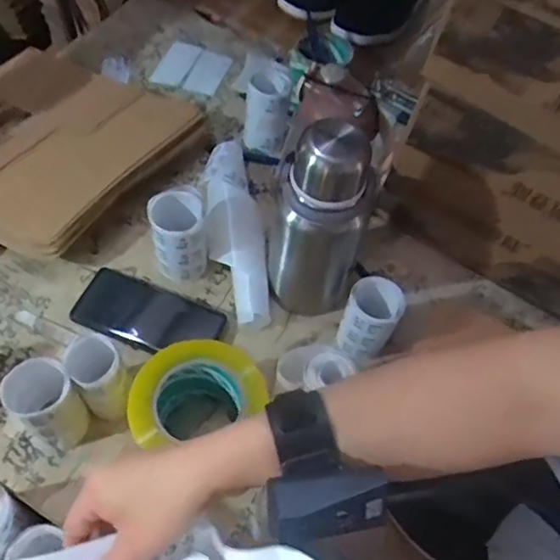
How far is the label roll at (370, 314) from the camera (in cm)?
63.2
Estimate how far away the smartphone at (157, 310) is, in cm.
65.7
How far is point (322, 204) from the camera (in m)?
0.559
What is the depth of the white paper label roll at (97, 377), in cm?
57.0
